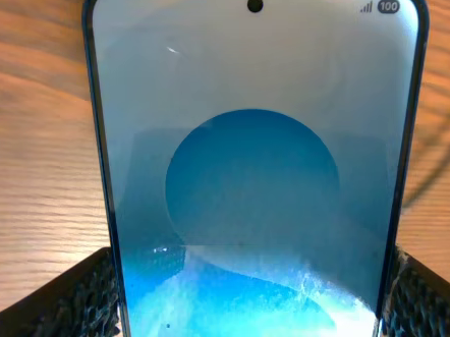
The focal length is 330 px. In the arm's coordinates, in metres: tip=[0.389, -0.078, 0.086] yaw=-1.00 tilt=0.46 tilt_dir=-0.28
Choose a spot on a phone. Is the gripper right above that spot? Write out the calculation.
Phone: at (254, 71)
Where the gripper would land: (254, 271)
Gap right in the picture: about -0.005 m
Gap up in the picture: about 0.055 m
Picture right, in the arm's axes = (cos(yaw), sin(yaw)) = (cos(-1.00), sin(-1.00)) = (0.540, -0.841)
Picture up, in the arm's axes = (-sin(yaw), cos(yaw)) = (0.841, 0.540)
Move = gap right * picture right + gap up * picture up = -0.005 * (0.540, -0.841) + 0.055 * (0.841, 0.540) = (0.044, 0.034) m
New position = tip + move = (0.389, -0.078) + (0.044, 0.034) = (0.433, -0.044) m
Distance to move = sqrt(0.044^2 + 0.034^2) = 0.056 m
Lined up (within 0.02 m)? 0.056 >= 0.02, so no
